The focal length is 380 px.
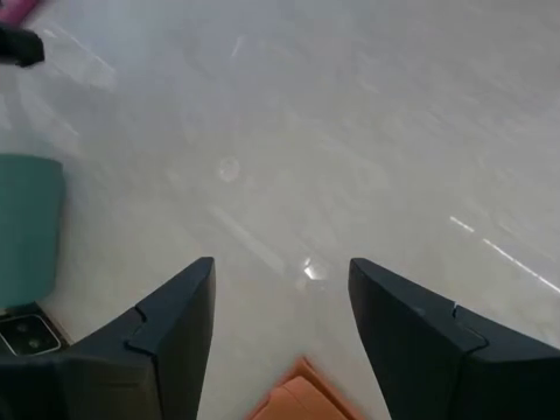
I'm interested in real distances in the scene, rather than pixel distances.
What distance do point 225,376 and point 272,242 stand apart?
11.6 centimetres

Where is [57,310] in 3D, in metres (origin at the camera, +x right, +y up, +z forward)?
(-0.213, -0.097, 0.350)

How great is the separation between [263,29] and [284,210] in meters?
0.17

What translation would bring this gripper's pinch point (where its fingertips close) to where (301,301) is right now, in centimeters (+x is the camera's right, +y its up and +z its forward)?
(1.3, -5.4, 19.2)

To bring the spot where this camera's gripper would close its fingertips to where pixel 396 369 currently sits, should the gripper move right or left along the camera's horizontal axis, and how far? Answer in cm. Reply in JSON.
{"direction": "right", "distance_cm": 2.1}

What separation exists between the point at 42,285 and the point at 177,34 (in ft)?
0.88

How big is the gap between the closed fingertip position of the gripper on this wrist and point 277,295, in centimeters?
20.4

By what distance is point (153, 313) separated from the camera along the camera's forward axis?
0.07 m

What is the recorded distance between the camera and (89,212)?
1.169ft

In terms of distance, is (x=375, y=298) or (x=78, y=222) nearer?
(x=375, y=298)

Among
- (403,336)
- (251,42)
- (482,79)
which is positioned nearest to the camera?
(403,336)

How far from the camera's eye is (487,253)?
279 mm

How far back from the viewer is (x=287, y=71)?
0.33m

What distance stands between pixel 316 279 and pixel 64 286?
241 mm

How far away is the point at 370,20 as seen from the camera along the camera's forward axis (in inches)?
12.62

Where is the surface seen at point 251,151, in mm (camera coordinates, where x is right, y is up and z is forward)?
(-25, 51, 328)

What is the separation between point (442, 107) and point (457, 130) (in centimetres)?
2.1

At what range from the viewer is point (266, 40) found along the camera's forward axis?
339 millimetres

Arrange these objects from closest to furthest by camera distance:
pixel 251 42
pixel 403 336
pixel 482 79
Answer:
pixel 403 336 < pixel 482 79 < pixel 251 42

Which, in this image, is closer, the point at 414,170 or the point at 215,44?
the point at 414,170

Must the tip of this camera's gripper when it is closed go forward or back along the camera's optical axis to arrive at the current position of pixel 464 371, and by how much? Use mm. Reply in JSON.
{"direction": "back", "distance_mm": 47}

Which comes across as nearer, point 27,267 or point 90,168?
point 27,267

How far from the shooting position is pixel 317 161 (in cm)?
31.4

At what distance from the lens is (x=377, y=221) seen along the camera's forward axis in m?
0.30

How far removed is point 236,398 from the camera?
30.3cm

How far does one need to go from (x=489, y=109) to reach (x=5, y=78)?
19.07 inches

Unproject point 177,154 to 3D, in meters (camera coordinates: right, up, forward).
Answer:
(-0.094, 0.051, 0.343)
